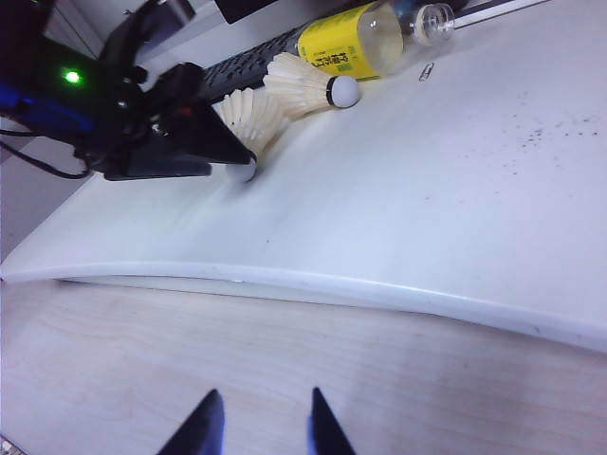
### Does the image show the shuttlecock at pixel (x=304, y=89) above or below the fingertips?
Above.

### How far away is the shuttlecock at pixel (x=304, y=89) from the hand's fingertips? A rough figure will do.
341 mm.

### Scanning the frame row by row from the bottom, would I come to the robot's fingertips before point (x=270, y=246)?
Yes.

